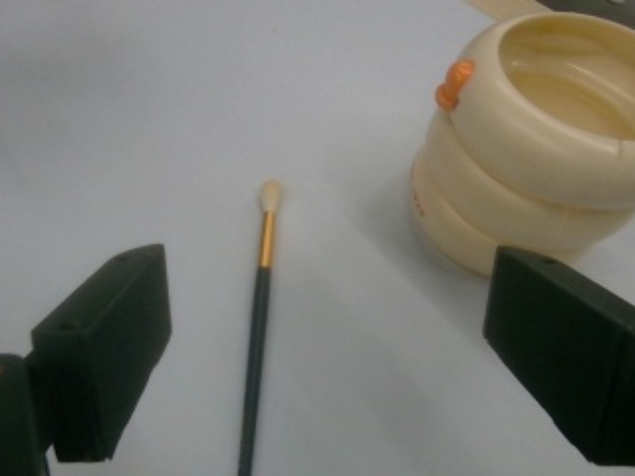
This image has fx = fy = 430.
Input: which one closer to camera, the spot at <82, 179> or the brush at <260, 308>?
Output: The brush at <260, 308>.
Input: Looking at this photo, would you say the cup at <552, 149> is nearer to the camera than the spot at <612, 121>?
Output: Yes.
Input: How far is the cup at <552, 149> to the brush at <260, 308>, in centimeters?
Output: Approx. 14.3 centimeters.
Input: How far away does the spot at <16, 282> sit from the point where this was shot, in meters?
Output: Approx. 0.214 meters.
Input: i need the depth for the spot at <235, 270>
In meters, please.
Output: Approx. 0.231 meters.
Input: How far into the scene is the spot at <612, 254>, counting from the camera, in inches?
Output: Approx. 10.3 inches.
